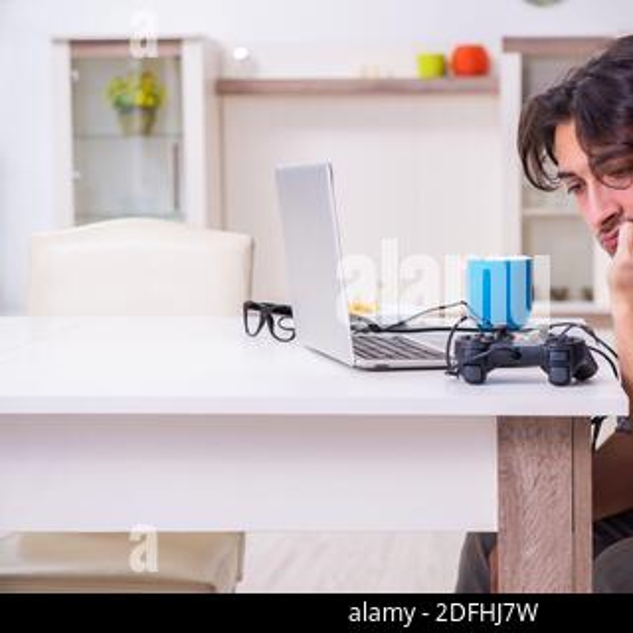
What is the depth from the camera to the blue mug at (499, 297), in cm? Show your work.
Opposite edges: (499, 256), (499, 328)
Physical size parallel to the image plane ≈ 10.7 cm
Size in pixels = 328 − 256 = 72 px
Focal length ≈ 2630 px
Depth = focal length × physical size / size in pixels = 2630 × 10.7 / 72 = 390.8 cm
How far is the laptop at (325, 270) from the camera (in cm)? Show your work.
Opposite edges: (277, 168), (410, 369)
Physical size parallel to the image plane ≈ 34.0 cm
Size in pixels = √((410 − 277)² + (369 − 168)²) = 241 px
Depth = focal length × physical size / size in pixels = 2630 × 34.0 / 241 = 371.0 cm
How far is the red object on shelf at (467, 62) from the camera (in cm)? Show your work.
Opposite edges: (449, 60), (490, 60)
Physical size parallel to the image plane ≈ 12.6 cm
Size in pixels = 490 − 449 = 41 px
Depth = focal length × physical size / size in pixels = 2630 × 12.6 / 41 = 808.2 cm
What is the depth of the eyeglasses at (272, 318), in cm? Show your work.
Opposite edges: (242, 321), (293, 321)
Physical size parallel to the image plane ≈ 8.0 cm
Size in pixels = 293 − 242 = 51 px
Depth = focal length × physical size / size in pixels = 2630 × 8.0 / 51 = 412.5 cm
